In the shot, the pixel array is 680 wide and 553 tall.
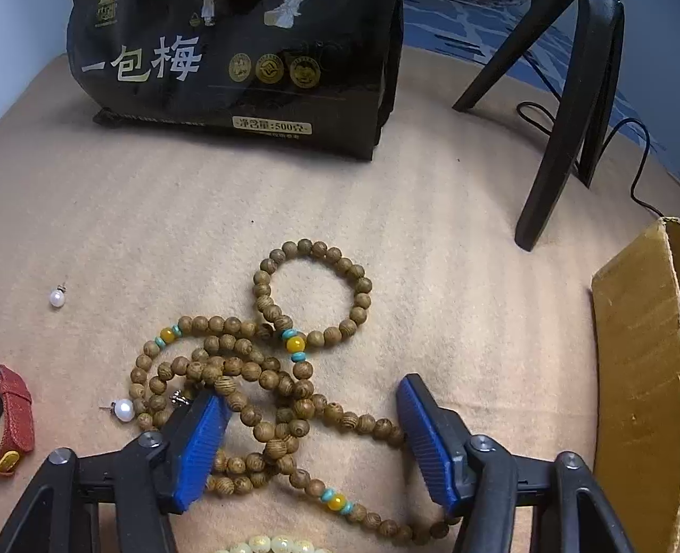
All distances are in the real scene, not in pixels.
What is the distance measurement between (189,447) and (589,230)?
0.24 meters

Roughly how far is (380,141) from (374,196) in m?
0.05

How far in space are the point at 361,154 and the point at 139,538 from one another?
0.606ft

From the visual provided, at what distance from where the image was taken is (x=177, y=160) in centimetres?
16.9

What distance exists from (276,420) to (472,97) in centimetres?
25.0

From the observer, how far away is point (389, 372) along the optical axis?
118 millimetres

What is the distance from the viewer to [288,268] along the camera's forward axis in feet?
0.45

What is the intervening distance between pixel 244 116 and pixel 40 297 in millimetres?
150

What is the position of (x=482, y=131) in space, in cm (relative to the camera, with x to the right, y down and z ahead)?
(10.6, -10.6, 20.7)

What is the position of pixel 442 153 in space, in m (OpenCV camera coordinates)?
(0.064, -0.076, 0.187)

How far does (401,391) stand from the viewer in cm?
11.0

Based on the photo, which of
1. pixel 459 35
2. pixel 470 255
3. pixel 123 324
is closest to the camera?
pixel 123 324

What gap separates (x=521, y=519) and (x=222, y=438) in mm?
120

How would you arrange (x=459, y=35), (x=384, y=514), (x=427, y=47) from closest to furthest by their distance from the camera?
(x=384, y=514), (x=427, y=47), (x=459, y=35)

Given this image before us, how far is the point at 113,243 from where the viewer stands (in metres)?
0.14

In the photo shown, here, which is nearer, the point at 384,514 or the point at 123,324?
the point at 384,514

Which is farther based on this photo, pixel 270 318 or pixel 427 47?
pixel 427 47

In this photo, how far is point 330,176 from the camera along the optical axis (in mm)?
167

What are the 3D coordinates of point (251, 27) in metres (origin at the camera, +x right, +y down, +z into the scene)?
(-0.041, -0.127, 0.127)

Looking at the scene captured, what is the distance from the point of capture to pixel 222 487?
3.46 inches

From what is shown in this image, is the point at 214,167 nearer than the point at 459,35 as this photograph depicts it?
Yes

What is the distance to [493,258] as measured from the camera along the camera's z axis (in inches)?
5.88

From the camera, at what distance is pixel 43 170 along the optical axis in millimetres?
166
